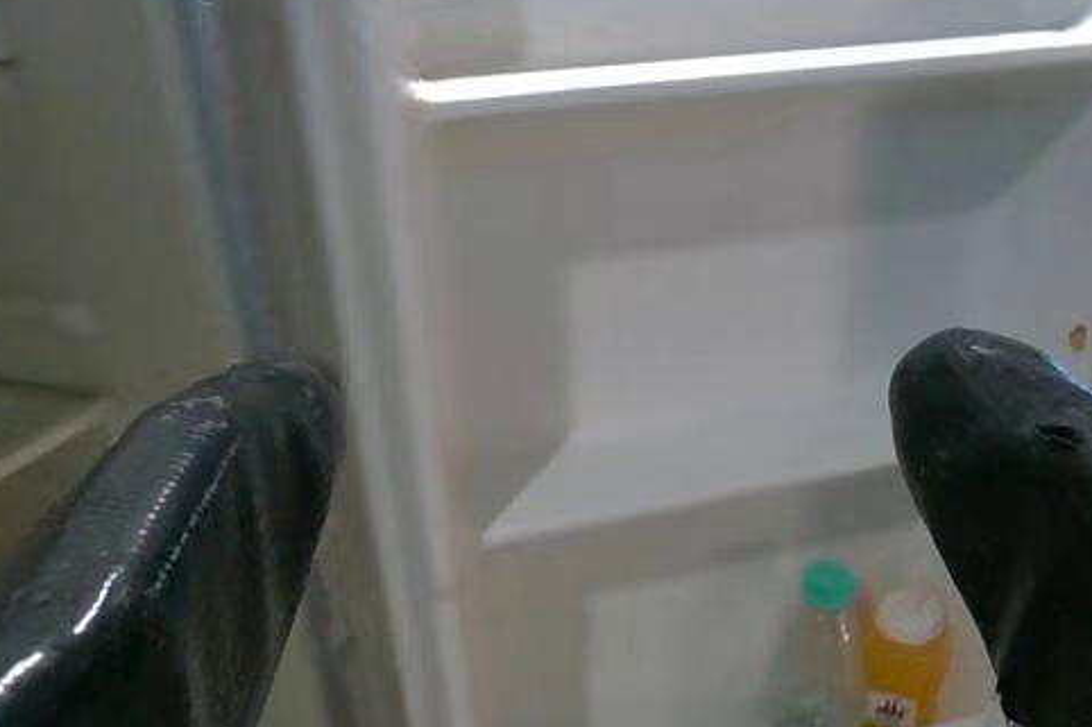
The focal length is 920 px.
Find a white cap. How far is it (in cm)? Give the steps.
Location: (909, 617)
Edges: (875, 616), (945, 616)
Apparent size = 945 - 875 = 70 px
Physical size ≈ 4.3 cm
Distance from the camera = focal length · physical size / apparent size = 920 · 4.3 / 70 = 56.5 cm
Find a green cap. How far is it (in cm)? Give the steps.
Location: (828, 583)
Edges: (803, 585), (859, 585)
Apparent size = 859 - 803 = 56 px
Physical size ≈ 3.3 cm
Distance from the camera = focal length · physical size / apparent size = 920 · 3.3 / 56 = 54.2 cm
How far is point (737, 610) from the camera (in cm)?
57.0
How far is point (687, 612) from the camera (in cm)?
56.5
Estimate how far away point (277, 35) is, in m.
0.36
